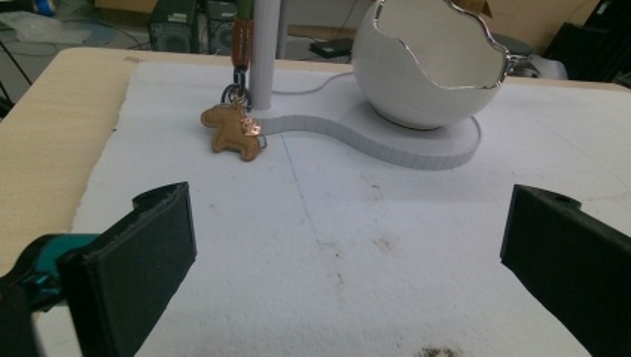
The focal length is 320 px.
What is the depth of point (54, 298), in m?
0.06
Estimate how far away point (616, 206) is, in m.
0.29
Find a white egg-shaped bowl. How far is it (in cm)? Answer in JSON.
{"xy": [430, 61], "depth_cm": 33.6}
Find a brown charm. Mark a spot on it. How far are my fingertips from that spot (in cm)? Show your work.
Where the fingertips would meet: pixel (343, 199), depth: about 11.4 cm
Brown charm: pixel (237, 130), depth: about 25.6 cm
Forward = object depth - fingertip depth = 25.6 - 11.4 = 14.2 cm
Right of the fingertips: about -7.2 cm
Down from the fingertips: about -4.6 cm
Distance = sqrt(forward^2 + right^2 + down^2) = sqrt(14.2^2 + (-7.2)^2 + (-4.6)^2) = 16.6 cm
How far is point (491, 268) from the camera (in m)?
0.21
